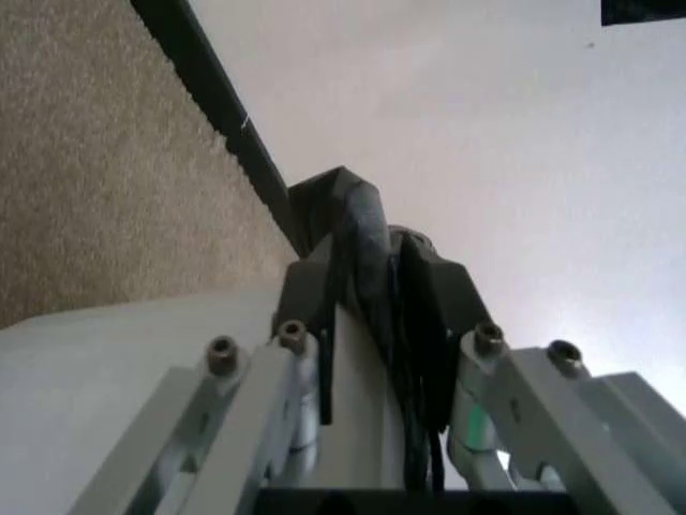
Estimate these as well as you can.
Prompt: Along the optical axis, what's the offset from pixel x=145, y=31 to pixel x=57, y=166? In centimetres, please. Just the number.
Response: -8.1

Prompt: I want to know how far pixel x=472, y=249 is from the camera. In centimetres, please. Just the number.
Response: 67.5

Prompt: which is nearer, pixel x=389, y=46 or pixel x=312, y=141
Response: pixel x=389, y=46

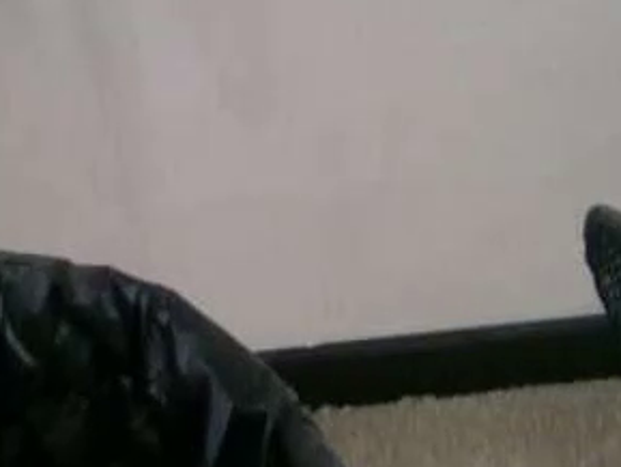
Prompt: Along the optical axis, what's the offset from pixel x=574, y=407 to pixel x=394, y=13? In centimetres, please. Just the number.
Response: -15.8

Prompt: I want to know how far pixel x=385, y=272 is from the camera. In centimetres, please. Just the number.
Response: 55.8

